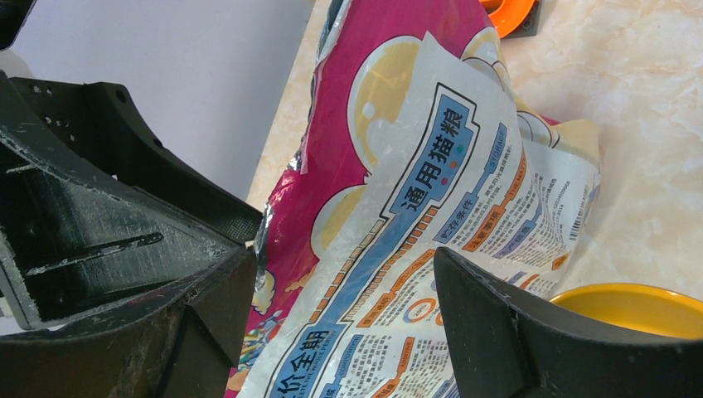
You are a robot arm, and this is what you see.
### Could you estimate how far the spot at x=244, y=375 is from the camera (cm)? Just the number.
19

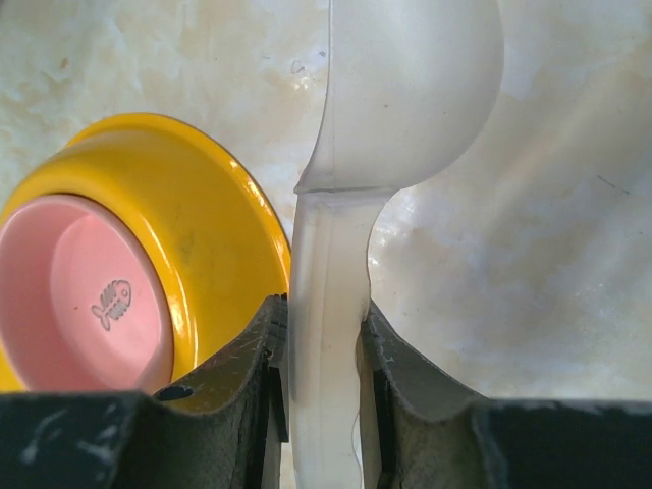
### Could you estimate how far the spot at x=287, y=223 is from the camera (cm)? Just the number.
22

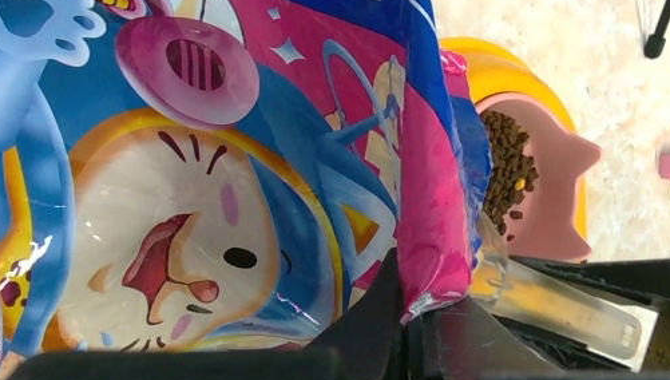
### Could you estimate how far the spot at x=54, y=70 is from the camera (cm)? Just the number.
16

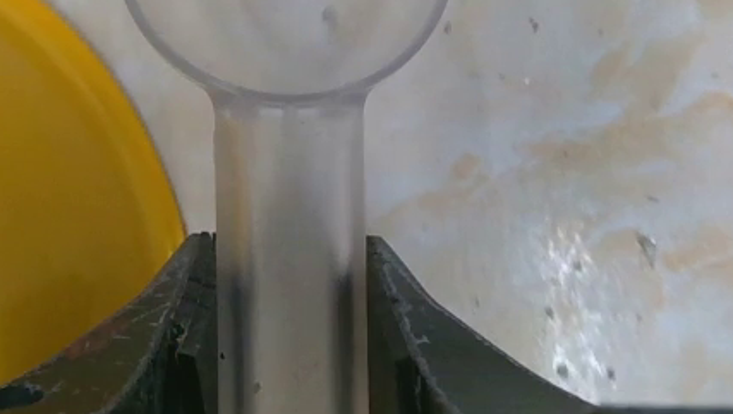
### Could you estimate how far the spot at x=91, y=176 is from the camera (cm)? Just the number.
15

